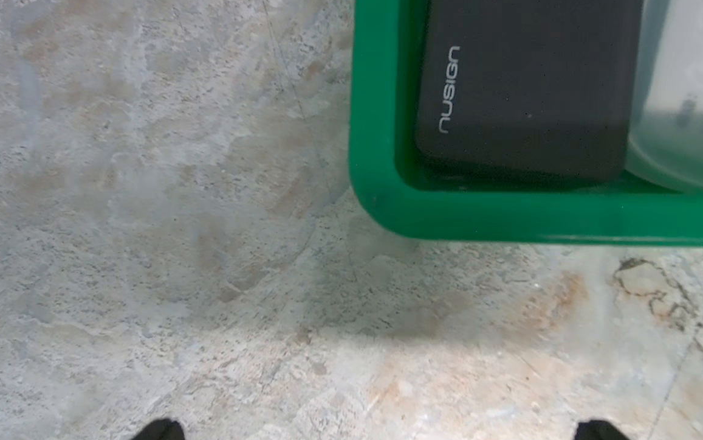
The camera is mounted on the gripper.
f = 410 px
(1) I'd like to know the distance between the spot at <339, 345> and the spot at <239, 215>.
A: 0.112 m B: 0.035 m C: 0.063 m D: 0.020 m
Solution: C
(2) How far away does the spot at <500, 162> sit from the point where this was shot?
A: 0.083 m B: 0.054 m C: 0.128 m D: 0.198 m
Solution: C
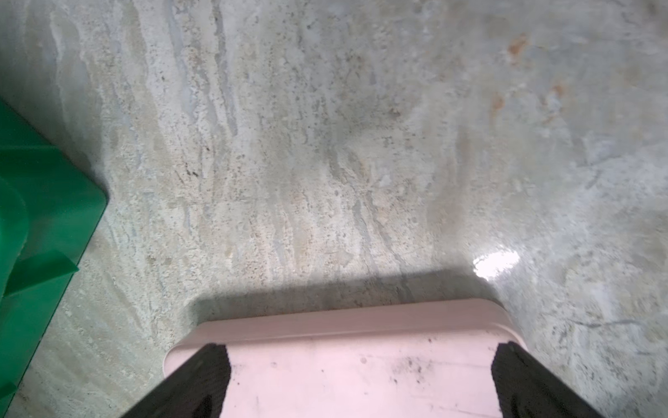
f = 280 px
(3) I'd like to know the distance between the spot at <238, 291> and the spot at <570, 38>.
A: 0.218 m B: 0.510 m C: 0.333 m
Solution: A
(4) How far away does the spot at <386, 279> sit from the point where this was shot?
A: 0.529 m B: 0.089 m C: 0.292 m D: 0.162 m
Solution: D
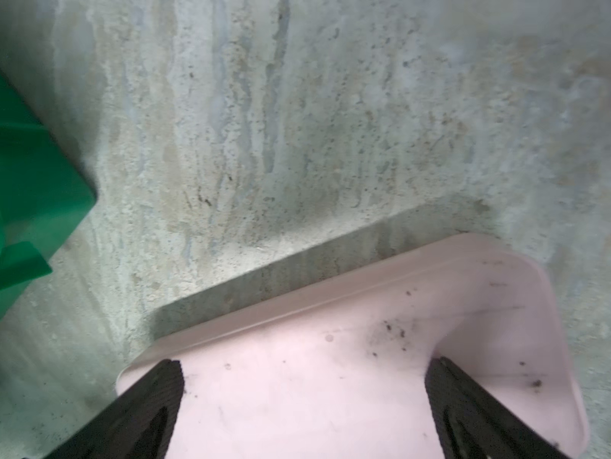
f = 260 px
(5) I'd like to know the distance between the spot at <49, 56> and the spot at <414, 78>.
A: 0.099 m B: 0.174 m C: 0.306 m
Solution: B
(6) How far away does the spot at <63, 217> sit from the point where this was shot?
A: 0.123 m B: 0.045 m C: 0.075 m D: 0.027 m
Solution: A
